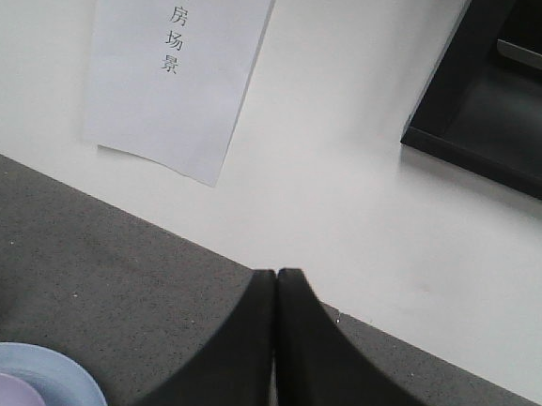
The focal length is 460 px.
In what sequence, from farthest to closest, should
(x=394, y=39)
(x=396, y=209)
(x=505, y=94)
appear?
(x=396, y=209) > (x=394, y=39) > (x=505, y=94)

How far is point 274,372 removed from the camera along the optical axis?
112 mm

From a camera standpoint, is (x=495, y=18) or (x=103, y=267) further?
(x=103, y=267)

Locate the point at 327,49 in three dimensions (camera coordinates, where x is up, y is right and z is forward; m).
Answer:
(0.186, 0.068, 0.554)

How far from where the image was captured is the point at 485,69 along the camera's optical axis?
472mm

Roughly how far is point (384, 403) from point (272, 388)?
0.10 meters

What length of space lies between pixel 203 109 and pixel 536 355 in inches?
22.42

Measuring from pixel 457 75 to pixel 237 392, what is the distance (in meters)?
0.47

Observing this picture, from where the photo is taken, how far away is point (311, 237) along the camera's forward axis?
681mm

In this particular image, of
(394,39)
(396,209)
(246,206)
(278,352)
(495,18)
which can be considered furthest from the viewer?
(246,206)

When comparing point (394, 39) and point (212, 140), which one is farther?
point (212, 140)

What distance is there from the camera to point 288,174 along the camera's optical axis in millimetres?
647

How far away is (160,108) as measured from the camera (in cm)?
65.1

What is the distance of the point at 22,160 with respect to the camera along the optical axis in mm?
785

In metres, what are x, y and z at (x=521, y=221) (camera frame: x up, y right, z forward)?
(-0.023, 0.309, 0.573)

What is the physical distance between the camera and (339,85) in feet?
1.87

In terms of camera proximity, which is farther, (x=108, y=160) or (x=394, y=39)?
(x=108, y=160)

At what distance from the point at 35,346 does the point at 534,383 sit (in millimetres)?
649

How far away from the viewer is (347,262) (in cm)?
68.0

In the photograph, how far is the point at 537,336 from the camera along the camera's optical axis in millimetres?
632

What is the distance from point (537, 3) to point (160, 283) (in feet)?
1.82

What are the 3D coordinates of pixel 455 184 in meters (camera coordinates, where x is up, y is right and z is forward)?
(0.023, 0.231, 0.579)

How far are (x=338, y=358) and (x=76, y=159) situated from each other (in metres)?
0.75
